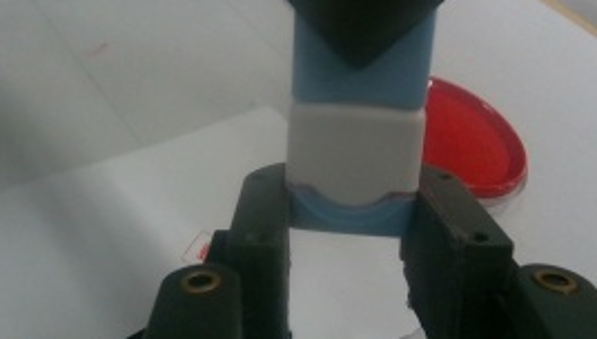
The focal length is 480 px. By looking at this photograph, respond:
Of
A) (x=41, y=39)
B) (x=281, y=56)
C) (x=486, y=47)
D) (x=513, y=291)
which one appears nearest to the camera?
(x=513, y=291)

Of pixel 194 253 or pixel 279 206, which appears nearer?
pixel 279 206

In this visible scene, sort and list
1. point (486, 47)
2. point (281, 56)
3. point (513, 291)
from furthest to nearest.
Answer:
point (486, 47) → point (281, 56) → point (513, 291)

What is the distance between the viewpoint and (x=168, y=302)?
63 mm

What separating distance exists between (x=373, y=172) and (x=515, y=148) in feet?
0.506

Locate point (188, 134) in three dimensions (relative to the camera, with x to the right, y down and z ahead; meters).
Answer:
(-0.042, -0.013, 0.185)

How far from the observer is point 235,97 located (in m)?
0.209

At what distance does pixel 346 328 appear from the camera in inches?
5.82

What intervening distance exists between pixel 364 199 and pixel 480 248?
0.025 meters

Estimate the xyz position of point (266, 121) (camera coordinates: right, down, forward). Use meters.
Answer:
(-0.013, -0.020, 0.203)

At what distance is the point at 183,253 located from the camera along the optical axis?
0.491ft

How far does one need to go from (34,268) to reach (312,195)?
0.295 feet

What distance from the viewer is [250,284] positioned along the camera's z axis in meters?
0.072

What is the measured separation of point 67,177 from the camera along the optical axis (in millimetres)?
157

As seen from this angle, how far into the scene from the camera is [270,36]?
250 mm

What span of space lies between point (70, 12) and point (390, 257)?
0.573 ft

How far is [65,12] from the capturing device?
0.216 metres

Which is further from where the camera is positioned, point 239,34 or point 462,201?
point 239,34

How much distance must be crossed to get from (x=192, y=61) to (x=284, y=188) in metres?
0.143

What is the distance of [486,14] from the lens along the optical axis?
0.357 metres

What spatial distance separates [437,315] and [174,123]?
13.6 centimetres

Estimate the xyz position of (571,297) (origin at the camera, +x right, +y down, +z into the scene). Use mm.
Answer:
(37, 17, 65)

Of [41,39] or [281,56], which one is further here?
[281,56]
